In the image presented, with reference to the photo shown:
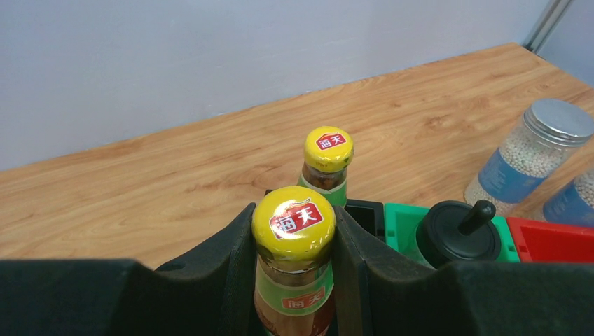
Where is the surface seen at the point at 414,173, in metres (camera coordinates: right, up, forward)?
(0.160, -0.004, 0.433)

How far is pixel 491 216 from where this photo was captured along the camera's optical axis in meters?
0.218

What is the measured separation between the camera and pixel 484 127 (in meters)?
0.501

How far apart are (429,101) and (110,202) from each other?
1.723 feet

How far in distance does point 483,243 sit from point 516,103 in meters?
0.429

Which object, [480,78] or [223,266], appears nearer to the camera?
[223,266]

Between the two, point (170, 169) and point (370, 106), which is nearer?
point (170, 169)

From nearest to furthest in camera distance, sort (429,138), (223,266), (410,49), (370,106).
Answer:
(223,266) < (429,138) < (370,106) < (410,49)

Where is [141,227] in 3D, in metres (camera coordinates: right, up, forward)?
(-0.195, -0.069, 0.364)

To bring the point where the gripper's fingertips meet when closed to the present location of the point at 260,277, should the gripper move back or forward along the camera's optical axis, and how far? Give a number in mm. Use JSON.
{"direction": "back", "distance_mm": 22}

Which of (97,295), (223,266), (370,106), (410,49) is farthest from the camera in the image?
(410,49)

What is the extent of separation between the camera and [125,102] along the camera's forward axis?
0.414 m

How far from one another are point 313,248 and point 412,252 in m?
0.190

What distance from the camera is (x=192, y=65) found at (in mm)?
417

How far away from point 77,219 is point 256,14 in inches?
13.69

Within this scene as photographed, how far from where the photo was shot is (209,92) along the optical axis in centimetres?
45.8

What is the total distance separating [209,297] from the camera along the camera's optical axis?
2.07 inches

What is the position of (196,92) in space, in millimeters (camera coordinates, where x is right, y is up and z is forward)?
(-158, 118, 449)

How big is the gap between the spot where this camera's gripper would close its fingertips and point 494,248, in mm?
186

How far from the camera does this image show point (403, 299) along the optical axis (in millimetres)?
49

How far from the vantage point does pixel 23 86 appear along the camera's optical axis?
1.149ft

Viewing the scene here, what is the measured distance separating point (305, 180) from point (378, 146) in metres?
0.278

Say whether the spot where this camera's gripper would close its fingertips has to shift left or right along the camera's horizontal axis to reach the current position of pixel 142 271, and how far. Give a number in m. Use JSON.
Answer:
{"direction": "left", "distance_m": 0.019}

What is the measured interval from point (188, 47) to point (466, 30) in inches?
21.07

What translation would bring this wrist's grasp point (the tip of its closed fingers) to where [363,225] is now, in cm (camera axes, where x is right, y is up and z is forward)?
(6.2, -3.5, 15.1)

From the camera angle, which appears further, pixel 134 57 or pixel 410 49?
pixel 410 49

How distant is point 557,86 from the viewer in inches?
22.98
